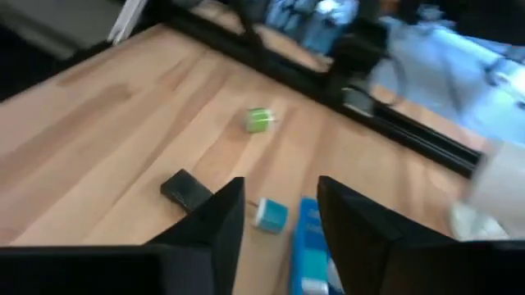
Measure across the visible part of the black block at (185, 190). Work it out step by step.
Real size ≈ 3.3 cm
Opposite edges: (176, 202), (195, 179)
Apparent size = √((195 - 176)² + (202 - 179)²) = 30 px
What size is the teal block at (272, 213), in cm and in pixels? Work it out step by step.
Real size ≈ 3.5 cm
Opposite edges: (267, 231), (276, 201)
Apparent size = √((276 - 267)² + (231 - 201)²) = 31 px
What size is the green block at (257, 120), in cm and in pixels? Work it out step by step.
Real size ≈ 4.4 cm
Opposite edges: (245, 120), (275, 120)
Apparent size = 275 - 245 = 30 px
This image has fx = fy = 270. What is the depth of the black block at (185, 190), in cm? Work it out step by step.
Depth = focal length × real size / apparent size = 270 × 3.3 / 30 = 29.7 cm
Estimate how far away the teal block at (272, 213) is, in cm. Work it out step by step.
Depth = focal length × real size / apparent size = 270 × 3.5 / 31 = 30.5 cm
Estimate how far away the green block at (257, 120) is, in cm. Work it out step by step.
Depth = focal length × real size / apparent size = 270 × 4.4 / 30 = 39.6 cm
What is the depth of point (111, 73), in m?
0.393
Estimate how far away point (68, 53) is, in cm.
39.1
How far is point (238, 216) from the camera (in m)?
0.088
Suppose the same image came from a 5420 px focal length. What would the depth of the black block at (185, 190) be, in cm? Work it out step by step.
Depth = focal length × real size / apparent size = 5420 × 3.3 / 30 = 596.2 cm
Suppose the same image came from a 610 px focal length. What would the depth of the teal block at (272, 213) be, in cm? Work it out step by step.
Depth = focal length × real size / apparent size = 610 × 3.5 / 31 = 68.9 cm
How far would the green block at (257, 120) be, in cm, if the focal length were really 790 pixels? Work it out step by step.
Depth = focal length × real size / apparent size = 790 × 4.4 / 30 = 115.9 cm
